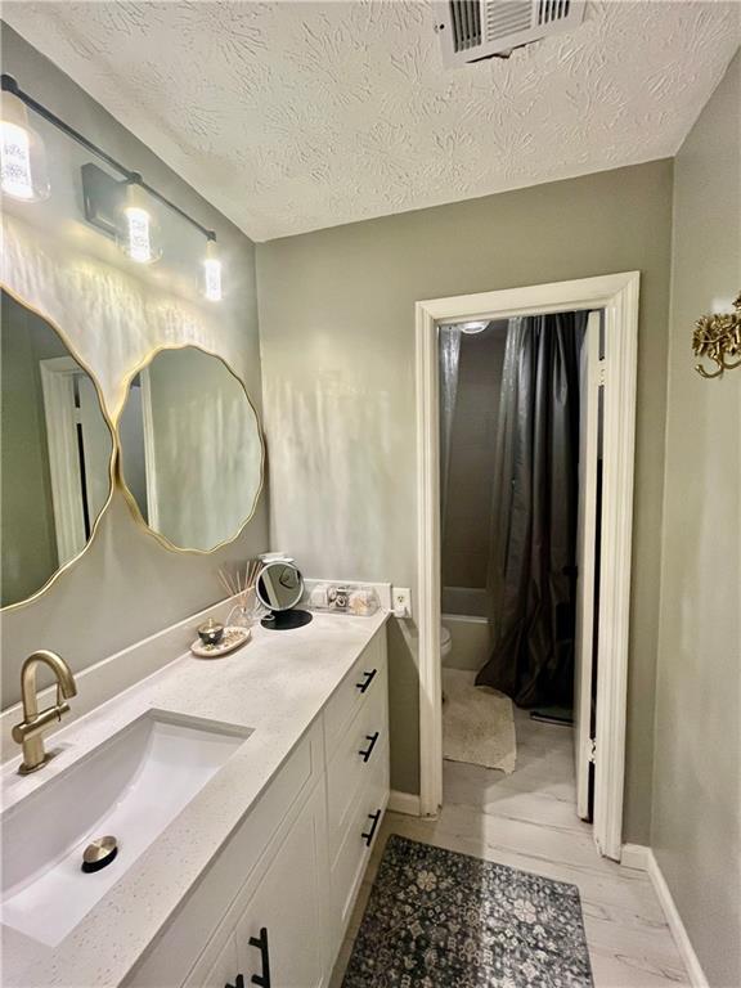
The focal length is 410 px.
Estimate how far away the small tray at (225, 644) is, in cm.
129.2
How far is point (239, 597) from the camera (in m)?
1.552
